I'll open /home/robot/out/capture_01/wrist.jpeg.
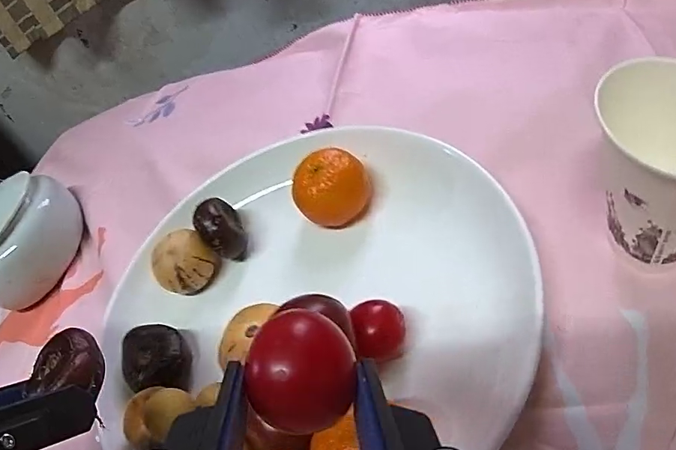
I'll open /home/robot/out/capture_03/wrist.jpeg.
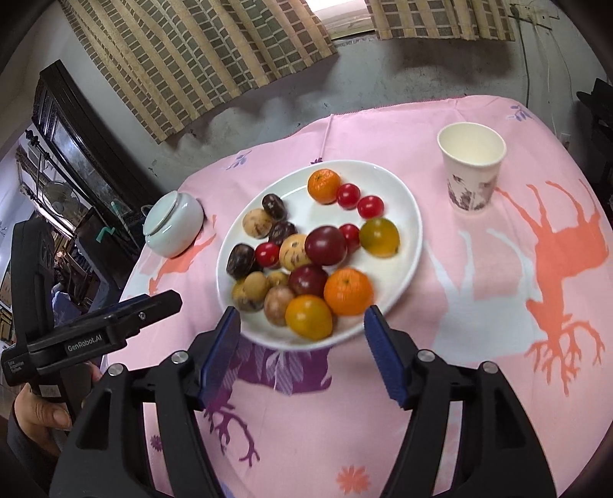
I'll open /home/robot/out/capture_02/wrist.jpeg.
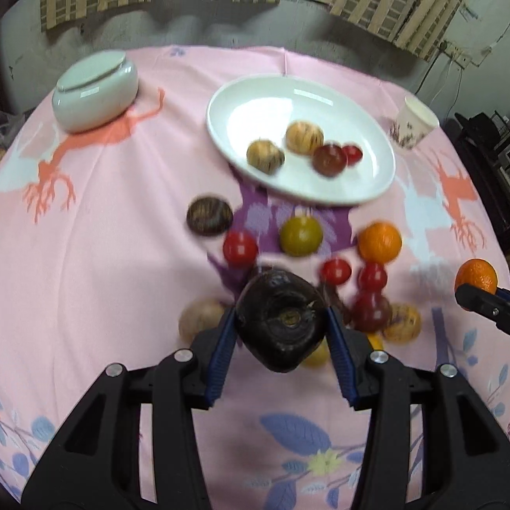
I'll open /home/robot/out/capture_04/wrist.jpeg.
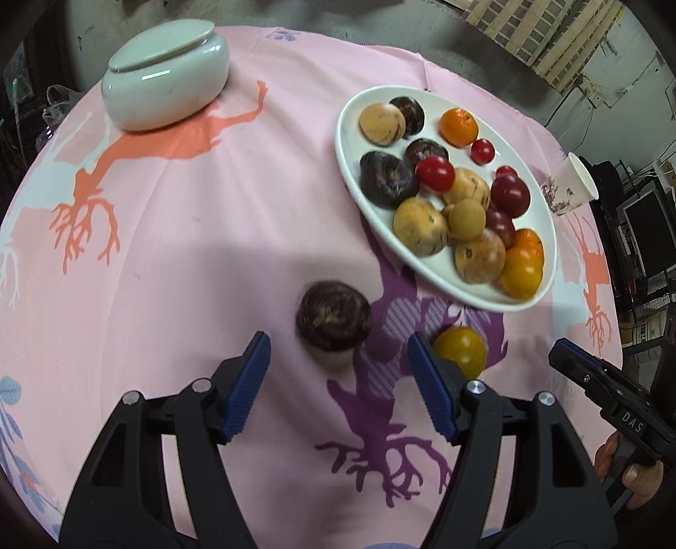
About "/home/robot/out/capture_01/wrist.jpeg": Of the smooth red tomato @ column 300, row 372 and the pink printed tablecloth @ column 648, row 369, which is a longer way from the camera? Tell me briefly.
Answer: The pink printed tablecloth lies farther out.
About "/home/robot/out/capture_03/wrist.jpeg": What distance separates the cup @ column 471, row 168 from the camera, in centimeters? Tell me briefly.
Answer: Roughly 15.8 cm from the viewpoint.
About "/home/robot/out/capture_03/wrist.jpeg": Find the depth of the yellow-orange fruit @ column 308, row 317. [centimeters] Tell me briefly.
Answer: Somewhere near 18.7 cm.
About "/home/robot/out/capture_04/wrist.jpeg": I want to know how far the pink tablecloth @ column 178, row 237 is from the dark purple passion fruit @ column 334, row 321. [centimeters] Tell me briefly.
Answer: The distance is about 11.7 cm.
